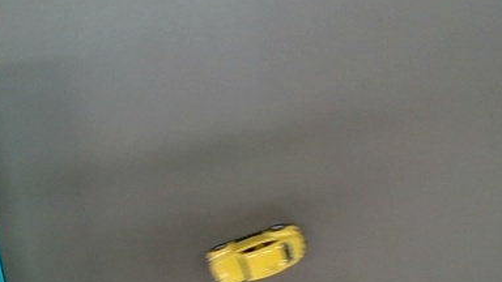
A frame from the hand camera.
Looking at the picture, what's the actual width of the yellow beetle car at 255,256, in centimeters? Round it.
5 centimeters
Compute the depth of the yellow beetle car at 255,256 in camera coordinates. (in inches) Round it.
21 inches
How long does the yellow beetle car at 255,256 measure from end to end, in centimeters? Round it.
11 centimeters
